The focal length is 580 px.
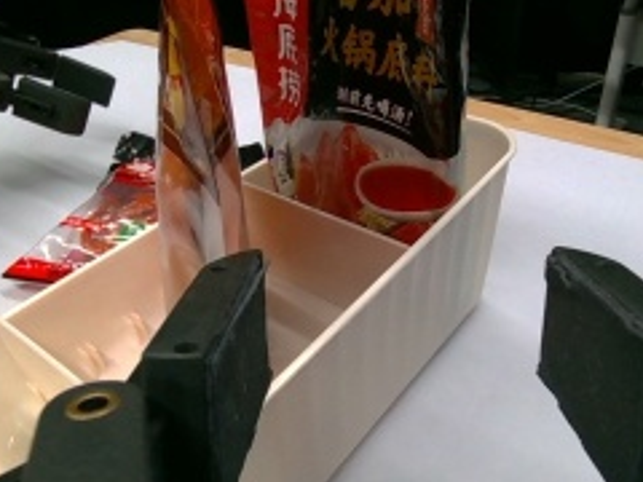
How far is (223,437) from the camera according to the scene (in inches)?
2.91

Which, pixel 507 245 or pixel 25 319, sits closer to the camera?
pixel 25 319

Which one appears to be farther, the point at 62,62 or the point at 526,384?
the point at 62,62

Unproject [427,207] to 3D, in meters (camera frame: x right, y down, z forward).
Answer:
(0.043, -0.013, 0.232)

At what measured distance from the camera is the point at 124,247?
27.8 centimetres

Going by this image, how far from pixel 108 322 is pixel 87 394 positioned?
0.226 m

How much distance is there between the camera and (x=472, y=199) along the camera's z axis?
222 mm

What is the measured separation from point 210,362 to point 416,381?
0.210 m

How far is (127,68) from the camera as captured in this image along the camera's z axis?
24.43 inches

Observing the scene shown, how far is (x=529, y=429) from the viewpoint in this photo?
9.44 inches

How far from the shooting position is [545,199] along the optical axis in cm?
37.1

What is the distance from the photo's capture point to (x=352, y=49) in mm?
239

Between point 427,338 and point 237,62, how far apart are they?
1.503 feet

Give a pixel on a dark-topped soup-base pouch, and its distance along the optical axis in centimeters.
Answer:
[379,52], 23.0 centimeters

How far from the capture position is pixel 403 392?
0.260m

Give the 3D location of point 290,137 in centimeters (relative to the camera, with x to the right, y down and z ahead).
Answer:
(-1.5, -5.2, 29.8)

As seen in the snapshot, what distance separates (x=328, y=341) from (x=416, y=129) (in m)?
0.097

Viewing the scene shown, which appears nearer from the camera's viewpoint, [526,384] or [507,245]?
[526,384]
